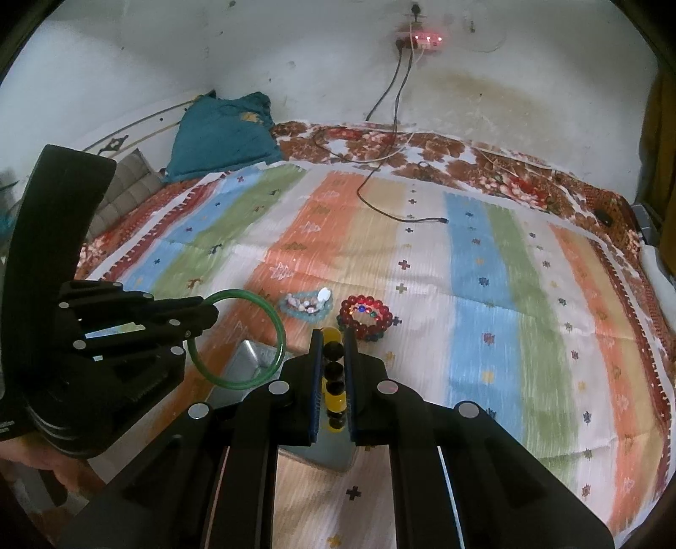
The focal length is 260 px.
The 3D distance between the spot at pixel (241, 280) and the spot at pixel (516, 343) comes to forty-three centimetres.
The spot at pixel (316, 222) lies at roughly fifty-one centimetres from the camera.
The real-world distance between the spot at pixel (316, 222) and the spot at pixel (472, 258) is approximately thirty-one centimetres.
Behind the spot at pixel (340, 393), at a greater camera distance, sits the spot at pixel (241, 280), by twenty-eight centimetres.
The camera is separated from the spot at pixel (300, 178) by sixty-six centimetres.
